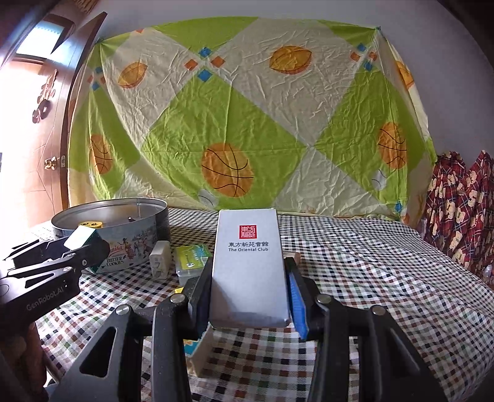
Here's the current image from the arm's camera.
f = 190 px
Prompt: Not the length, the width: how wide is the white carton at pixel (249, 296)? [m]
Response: 0.039 meters

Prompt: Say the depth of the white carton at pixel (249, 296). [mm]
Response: 90 millimeters

